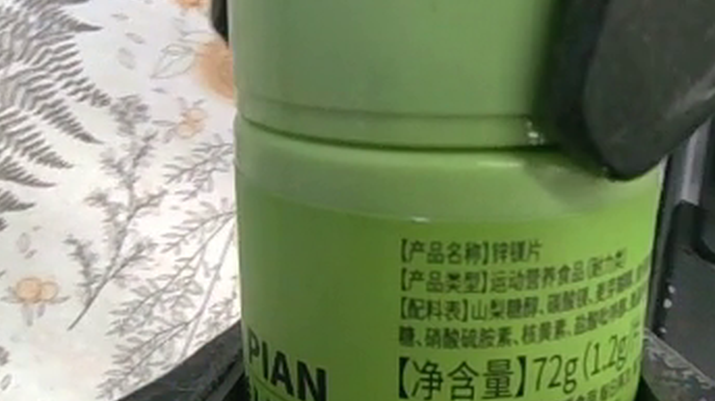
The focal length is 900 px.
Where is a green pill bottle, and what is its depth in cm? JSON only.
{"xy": [445, 254], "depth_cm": 8.6}
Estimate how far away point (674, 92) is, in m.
0.080
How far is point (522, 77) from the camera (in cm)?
8.2
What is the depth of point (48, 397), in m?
0.362
